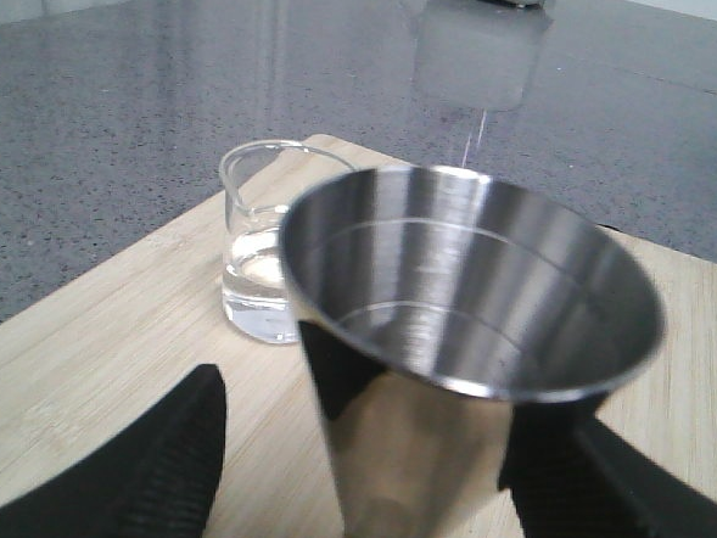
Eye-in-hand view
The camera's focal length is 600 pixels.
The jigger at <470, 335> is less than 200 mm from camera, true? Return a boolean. true
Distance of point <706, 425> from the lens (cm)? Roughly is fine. 22 cm
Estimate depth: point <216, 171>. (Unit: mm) 360 mm
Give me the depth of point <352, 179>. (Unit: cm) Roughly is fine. 10 cm
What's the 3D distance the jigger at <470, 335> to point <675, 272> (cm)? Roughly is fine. 24 cm
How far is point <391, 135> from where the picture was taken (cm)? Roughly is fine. 44 cm
